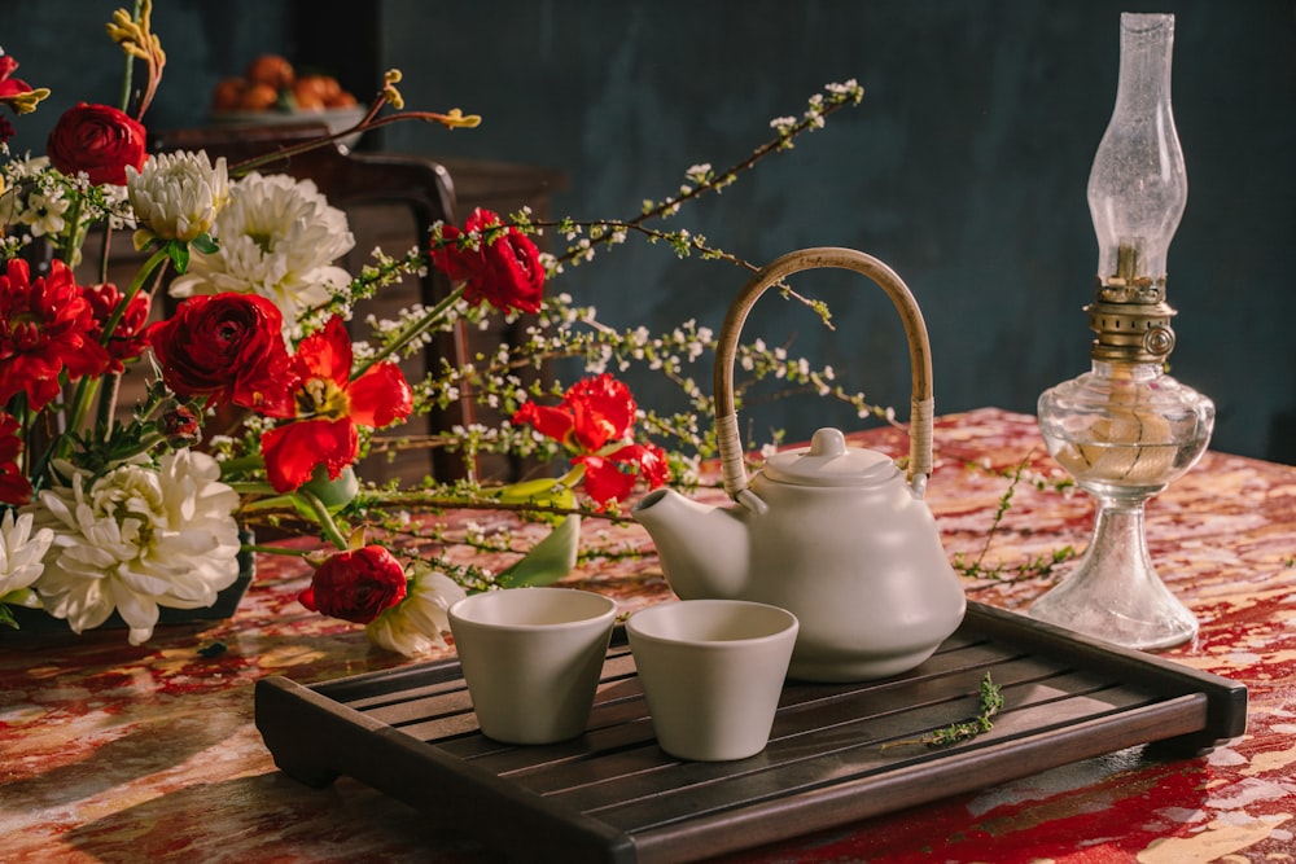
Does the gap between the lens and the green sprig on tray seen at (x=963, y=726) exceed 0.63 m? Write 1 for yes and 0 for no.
1
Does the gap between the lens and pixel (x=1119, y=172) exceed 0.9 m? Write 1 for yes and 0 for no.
1
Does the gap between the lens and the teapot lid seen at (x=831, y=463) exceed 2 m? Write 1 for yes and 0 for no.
0
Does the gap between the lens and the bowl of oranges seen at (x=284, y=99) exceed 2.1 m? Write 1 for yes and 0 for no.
1
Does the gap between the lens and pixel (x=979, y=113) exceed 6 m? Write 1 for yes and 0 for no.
0
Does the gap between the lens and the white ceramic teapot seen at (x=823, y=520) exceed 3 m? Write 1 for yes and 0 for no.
0
